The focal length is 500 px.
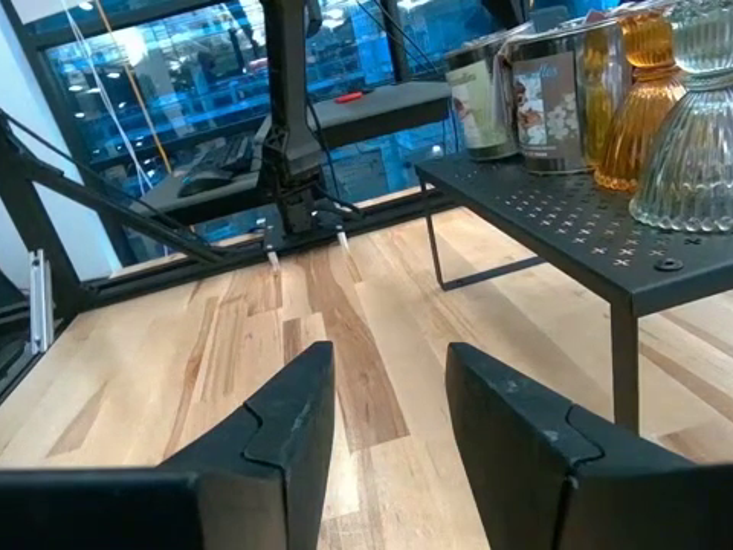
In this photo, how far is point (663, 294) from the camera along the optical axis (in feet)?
0.616

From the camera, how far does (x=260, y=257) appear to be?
28.88 inches

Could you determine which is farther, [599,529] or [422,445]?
[422,445]

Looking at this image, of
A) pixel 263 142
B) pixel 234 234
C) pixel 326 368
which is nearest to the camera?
pixel 326 368

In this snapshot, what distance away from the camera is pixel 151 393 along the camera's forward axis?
46.5 centimetres

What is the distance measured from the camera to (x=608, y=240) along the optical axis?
0.229 metres

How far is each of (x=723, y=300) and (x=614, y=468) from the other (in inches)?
16.47

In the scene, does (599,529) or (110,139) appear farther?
(110,139)

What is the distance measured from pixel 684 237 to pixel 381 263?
0.425 meters

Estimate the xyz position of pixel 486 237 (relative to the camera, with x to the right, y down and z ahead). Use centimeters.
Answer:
(14.8, -4.6, 62.0)

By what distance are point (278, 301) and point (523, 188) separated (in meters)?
0.347

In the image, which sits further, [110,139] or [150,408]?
[110,139]

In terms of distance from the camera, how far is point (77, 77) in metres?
3.054

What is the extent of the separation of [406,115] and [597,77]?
860 millimetres

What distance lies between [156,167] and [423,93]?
264.7 cm

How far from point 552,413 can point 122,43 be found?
3.623m

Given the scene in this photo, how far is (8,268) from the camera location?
287.1 centimetres

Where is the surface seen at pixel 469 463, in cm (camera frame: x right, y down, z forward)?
(1.9, 3.5, 9.2)

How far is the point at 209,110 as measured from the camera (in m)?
3.197

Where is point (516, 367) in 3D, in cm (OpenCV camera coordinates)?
(11.3, 7.0, 37.6)

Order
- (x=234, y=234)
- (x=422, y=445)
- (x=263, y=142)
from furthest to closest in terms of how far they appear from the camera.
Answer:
(x=234, y=234)
(x=263, y=142)
(x=422, y=445)

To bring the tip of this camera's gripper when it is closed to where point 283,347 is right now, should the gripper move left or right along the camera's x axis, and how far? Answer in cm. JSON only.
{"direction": "left", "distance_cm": 9.0}

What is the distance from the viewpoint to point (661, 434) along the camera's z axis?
28.9 cm

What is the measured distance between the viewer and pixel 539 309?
0.443 metres

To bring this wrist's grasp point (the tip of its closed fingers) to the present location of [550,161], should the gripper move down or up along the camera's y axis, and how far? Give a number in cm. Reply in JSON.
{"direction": "up", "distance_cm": 9.6}

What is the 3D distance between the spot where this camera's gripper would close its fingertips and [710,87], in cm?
20.0

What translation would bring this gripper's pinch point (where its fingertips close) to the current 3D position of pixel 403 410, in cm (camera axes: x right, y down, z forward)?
(2.0, 7.9, 25.2)
